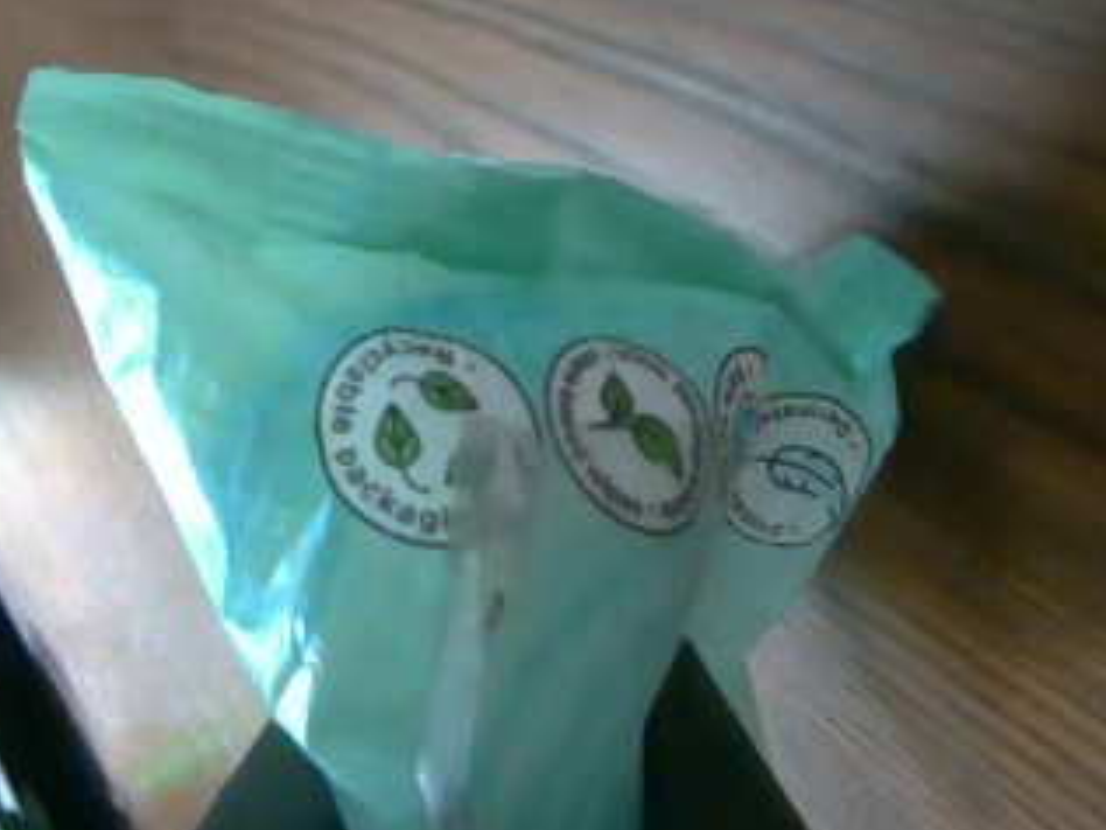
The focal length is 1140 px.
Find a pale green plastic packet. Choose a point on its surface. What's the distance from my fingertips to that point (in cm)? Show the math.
Where the fingertips would meet: pixel (491, 697), depth ≈ 9.5 cm
Pale green plastic packet: pixel (509, 411), depth ≈ 7.5 cm
Forward = object depth − fingertip depth = 7.5 − 9.5 = -2.0 cm
Right of the fingertips ≈ 0.1 cm
Down from the fingertips ≈ -2.6 cm
Distance = √(forward² + right² + down²) = √((-2.0)² + 0.1² + (-2.6)²) = 3.3 cm
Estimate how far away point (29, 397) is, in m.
0.39
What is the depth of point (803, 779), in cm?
12.8
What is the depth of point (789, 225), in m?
0.11
